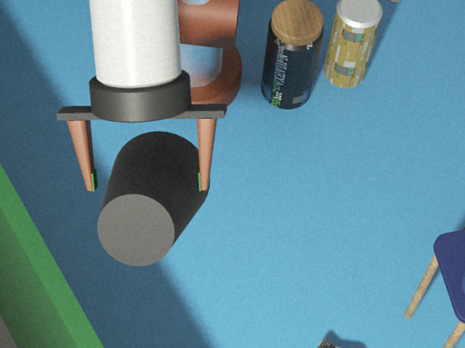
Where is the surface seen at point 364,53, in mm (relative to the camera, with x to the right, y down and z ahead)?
(156, -143, 1288)

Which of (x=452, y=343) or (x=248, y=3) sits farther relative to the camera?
(x=248, y=3)

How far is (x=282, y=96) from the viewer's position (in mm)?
1306

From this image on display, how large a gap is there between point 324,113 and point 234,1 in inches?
8.91

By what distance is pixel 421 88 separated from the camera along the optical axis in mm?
1360

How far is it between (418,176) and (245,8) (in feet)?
1.046

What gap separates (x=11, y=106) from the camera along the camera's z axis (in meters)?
1.320

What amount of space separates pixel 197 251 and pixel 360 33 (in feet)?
1.025

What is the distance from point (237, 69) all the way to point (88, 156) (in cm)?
49.1

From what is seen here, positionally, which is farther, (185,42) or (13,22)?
(13,22)

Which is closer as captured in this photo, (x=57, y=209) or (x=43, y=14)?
(x=57, y=209)

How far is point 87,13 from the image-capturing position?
1.392m

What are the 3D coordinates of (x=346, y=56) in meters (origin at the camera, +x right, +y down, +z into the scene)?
(0.135, -0.140, 1.291)

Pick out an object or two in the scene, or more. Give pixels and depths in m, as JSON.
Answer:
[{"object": "can", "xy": [352, 41], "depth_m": 1.264}]

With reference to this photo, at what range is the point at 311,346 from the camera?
3.907ft

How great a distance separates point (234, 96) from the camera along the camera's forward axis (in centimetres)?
132.9

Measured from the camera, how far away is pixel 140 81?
0.805 meters

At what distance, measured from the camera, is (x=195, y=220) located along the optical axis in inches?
49.52
